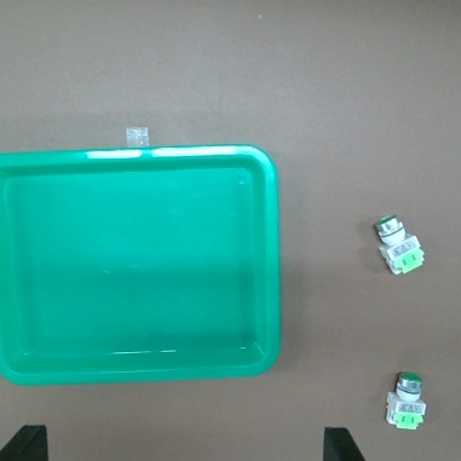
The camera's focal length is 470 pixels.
**Question:** Figure out the three-component gripper-frame offset to the small white tag at <137, 134>. Tell me briefly.
**Answer:** About 8.0 cm left, 17.1 cm up and 38.0 cm forward.

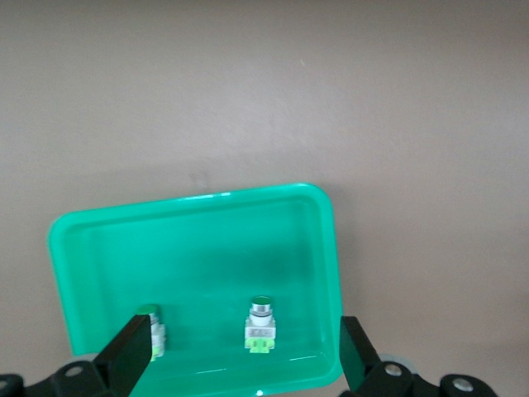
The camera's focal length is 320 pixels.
**Question:** Figure out the three-component gripper-frame offset to the tray at <197, 207>. Tell me briefly.
**Answer:** About 7.1 cm left, 3.8 cm up and 21.5 cm forward.

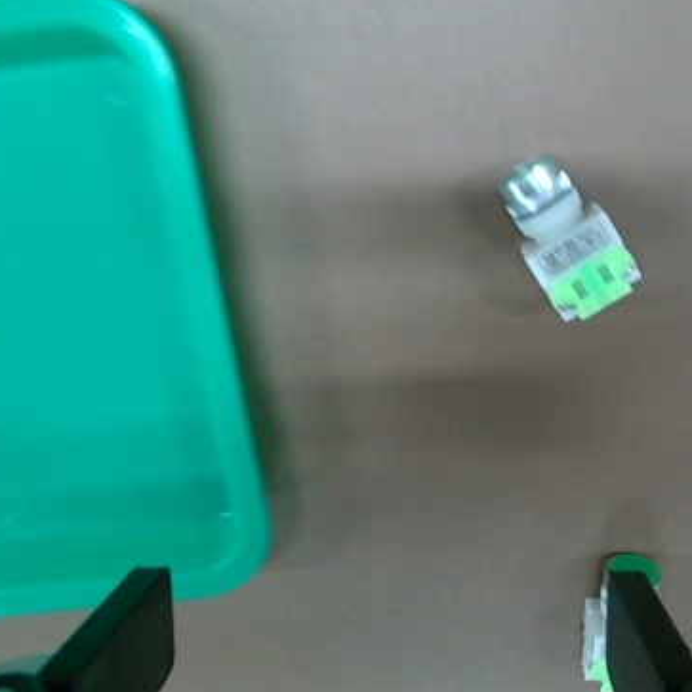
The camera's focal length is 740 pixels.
**Question:** Figure out the three-component gripper-frame offset to the green tray at <16, 300>. Tell me briefly.
**Answer:** About 17.9 cm left, 5.1 cm up and 16.9 cm forward.

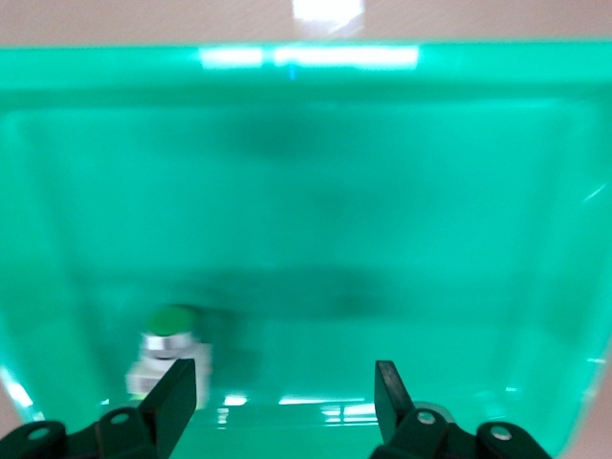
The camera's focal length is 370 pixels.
**Question:** Figure out the three-component gripper-frame offset to the shallow green plastic tray at <316, 172>. Tell me briefly.
**Answer:** About 1.4 cm right, 9.1 cm up and 3.1 cm forward.

